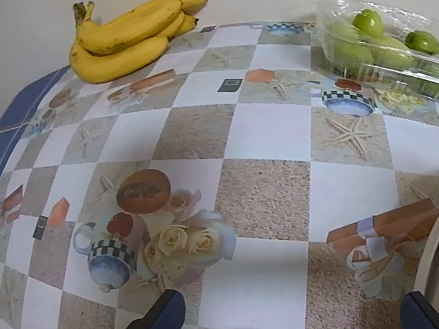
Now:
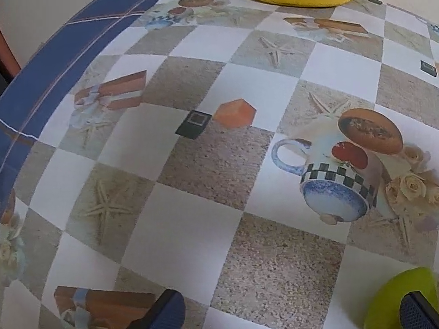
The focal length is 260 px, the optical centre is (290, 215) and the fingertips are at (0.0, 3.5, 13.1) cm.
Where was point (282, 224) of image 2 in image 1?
[80, 297]
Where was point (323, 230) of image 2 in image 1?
[102, 298]
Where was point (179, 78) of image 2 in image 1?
[36, 189]
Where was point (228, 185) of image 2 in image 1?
[55, 273]
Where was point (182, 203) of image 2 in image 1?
[38, 289]
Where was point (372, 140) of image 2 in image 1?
[140, 202]
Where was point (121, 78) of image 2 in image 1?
[12, 194]
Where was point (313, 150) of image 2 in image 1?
[95, 230]
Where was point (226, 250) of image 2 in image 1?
[57, 320]
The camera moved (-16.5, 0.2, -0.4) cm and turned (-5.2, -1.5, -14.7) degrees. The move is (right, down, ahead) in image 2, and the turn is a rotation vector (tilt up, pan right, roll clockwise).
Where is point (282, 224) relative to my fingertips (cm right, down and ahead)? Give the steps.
Same point in image 1: (80, 297)
Lens distortion: too large to triangulate
Depth by eye ≈ 15.8 cm
Right of the camera = (x - centre x) * depth / focal length = (282 - 290) * 15.8 / 260 = -0.5 cm
Down from the camera = (y - centre y) * depth / focal length = (224 - 215) * 15.8 / 260 = 0.5 cm
Offset = (right, down, depth) - fingertips = (-0.5, 0.5, 15.8) - (0.0, 3.5, 13.1) = (-0.5, -3.0, 2.7) cm
Would the fingertips close on that exact spot? no
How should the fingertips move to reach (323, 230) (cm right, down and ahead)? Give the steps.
Same point in image 1: (102, 298)
Lens distortion: too large to triangulate
Depth by eye ≈ 15.9 cm
Right of the camera = (x - centre x) * depth / focal length = (323 - 290) * 15.9 / 260 = 2.0 cm
Down from the camera = (y - centre y) * depth / focal length = (230 - 215) * 15.9 / 260 = 0.9 cm
Offset = (right, down, depth) - fingertips = (2.0, 0.9, 15.9) - (0.0, 3.5, 13.1) = (2.0, -2.6, 2.8) cm
Would the fingertips close on that exact spot? no
